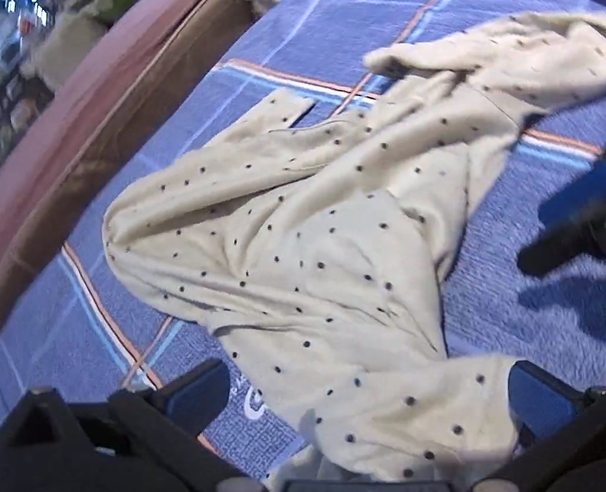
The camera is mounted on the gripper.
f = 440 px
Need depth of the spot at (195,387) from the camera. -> 10.8 centimetres
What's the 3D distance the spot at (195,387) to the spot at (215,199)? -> 28.8 centimetres
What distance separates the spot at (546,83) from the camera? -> 27.5 centimetres
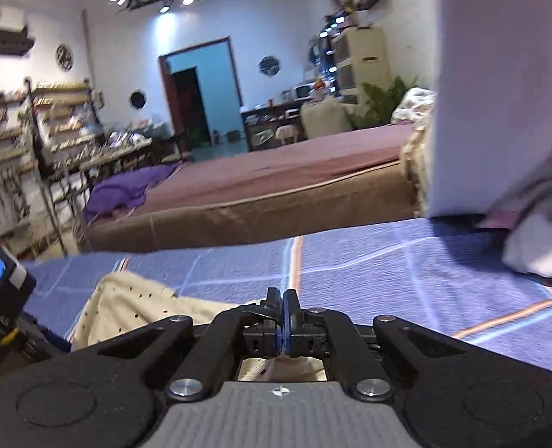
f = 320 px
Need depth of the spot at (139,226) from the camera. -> 91.1 centimetres
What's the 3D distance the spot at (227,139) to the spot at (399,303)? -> 484.8 centimetres
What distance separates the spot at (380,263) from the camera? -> 36.7 centimetres
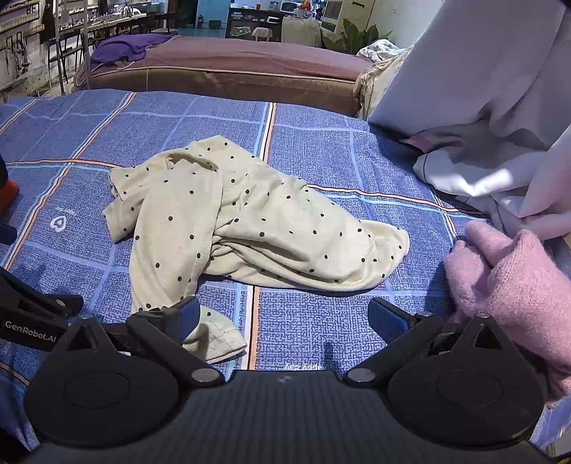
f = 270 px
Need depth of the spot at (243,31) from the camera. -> 347.2 centimetres
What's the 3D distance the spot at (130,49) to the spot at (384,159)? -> 101.7 centimetres
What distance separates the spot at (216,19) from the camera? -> 336.7 centimetres
